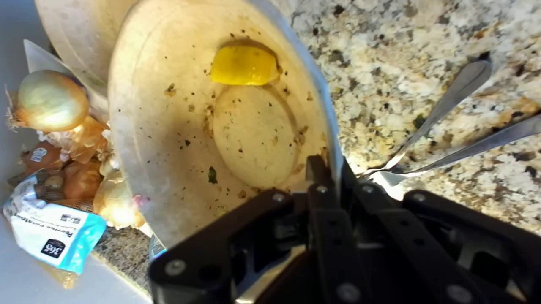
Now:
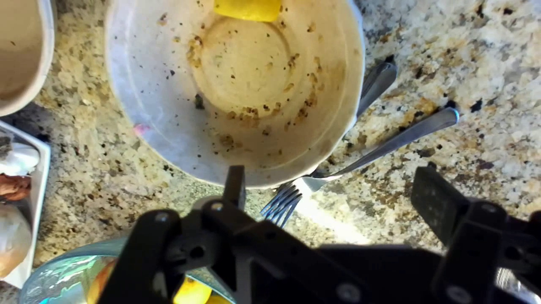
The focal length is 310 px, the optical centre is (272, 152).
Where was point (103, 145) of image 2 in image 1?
hidden
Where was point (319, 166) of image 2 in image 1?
[399, 163]
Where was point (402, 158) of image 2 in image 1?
[494, 160]
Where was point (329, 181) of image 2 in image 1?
[409, 177]
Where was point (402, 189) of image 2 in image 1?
[492, 192]
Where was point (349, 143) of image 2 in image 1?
[432, 141]
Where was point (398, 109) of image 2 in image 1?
[492, 108]
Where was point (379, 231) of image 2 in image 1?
hidden
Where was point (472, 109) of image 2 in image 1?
out of view
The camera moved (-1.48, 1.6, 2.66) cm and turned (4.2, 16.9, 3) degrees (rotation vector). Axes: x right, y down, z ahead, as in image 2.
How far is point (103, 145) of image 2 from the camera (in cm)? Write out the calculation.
Match in image 1: hidden, so can't triangulate
Estimated depth ≈ 35.6 cm
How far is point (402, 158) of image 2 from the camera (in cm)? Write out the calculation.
Match in image 1: (494, 160)
Lens distortion: small
Without the rotation = (494, 160) rotated by (-4.2, -16.9, -3) degrees = (378, 172)
Parallax in x = 378 - 402 = -24 px
Pixels from centre = 378 - 272 = 106 px
Depth = (focal length · move right - pixels from centre · move ahead) / parallax = (310 · (-1.48) - 106 · 2.66) / (-24) = (-458.8 - 281.96) / (-24) = -740.76 / (-24) = 30.9 cm
